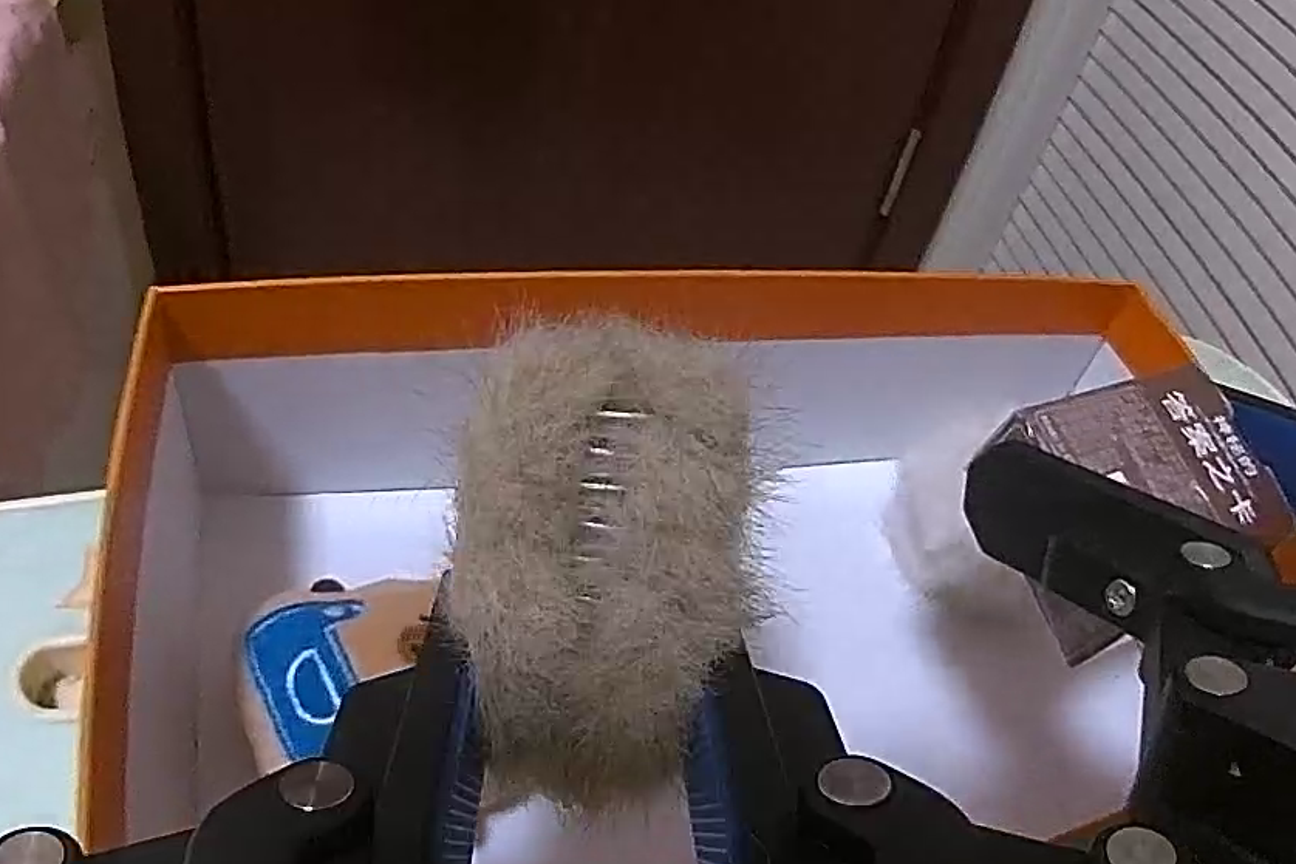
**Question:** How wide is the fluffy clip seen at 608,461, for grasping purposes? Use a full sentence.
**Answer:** To fit around the fluffy clip seen at 608,461, the fingers should spread 0.034 meters.

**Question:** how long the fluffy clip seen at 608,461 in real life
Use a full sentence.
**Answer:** The true length of the fluffy clip seen at 608,461, not its pixel size, is 0.056 meters.

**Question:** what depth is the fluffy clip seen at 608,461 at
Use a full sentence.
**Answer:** The fluffy clip seen at 608,461 appears at a camera distance of 0.102 meters.

